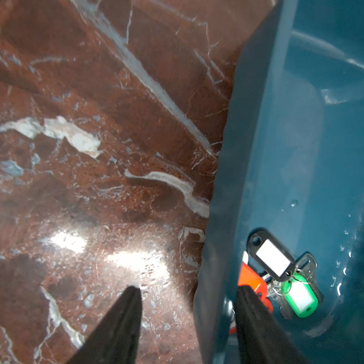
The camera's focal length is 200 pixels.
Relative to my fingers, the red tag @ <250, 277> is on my right.
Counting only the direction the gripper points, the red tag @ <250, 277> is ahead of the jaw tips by 4.6 cm.
